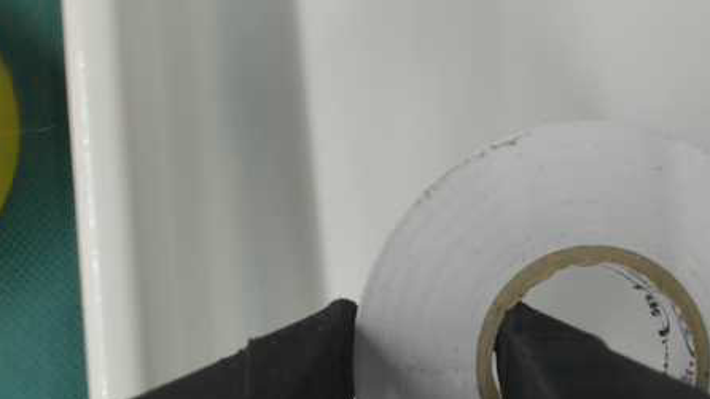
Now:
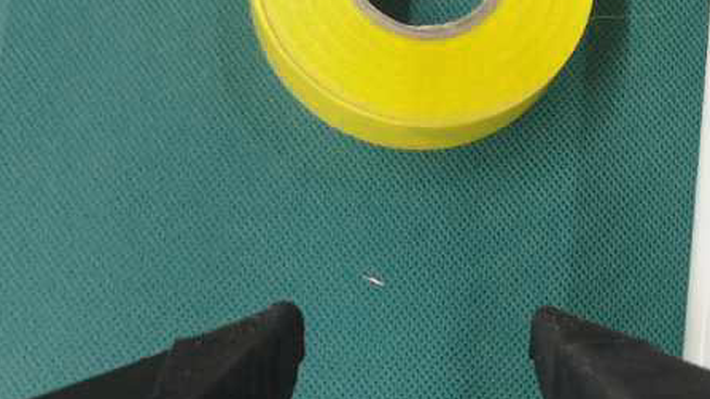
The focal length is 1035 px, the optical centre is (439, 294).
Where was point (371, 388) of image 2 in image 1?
out of view
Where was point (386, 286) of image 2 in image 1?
out of view
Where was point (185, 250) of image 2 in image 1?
out of view
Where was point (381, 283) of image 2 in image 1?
out of view
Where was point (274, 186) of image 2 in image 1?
out of view
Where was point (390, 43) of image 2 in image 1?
out of view
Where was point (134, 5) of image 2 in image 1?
out of view
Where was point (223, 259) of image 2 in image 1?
out of view
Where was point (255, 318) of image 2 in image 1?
on the gripper
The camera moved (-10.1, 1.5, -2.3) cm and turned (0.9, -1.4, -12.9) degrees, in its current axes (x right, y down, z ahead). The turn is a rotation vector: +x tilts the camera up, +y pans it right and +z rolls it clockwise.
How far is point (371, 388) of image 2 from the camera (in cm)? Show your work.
Match in image 1: out of view, so can't triangulate
Depth ≈ 22.2 cm
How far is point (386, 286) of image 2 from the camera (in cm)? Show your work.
Match in image 1: out of view, so can't triangulate
Depth ≈ 22.5 cm
